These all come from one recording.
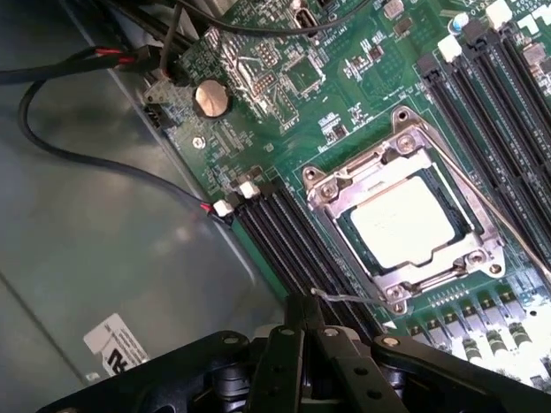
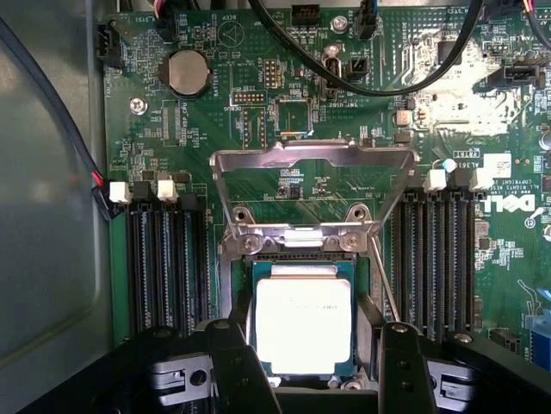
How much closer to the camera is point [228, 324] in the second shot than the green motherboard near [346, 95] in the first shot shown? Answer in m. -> 0.071
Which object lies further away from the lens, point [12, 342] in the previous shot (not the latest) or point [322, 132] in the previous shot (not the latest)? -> point [322, 132] in the previous shot (not the latest)
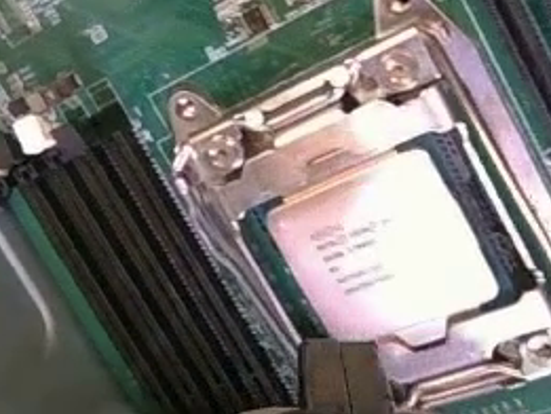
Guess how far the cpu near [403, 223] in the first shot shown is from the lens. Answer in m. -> 0.182
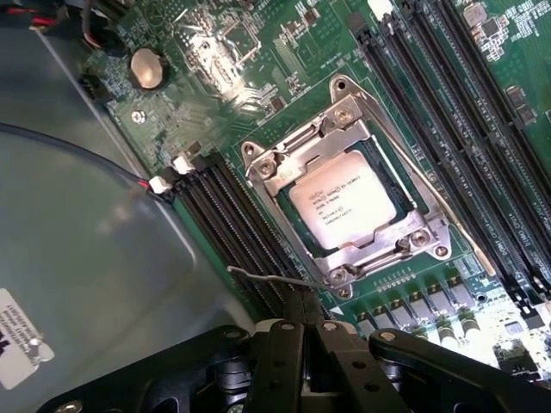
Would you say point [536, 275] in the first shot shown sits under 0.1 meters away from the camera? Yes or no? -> no
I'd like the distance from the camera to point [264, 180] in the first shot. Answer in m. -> 0.207
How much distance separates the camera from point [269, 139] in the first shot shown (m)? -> 0.198
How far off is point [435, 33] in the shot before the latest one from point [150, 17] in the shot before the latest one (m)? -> 0.066
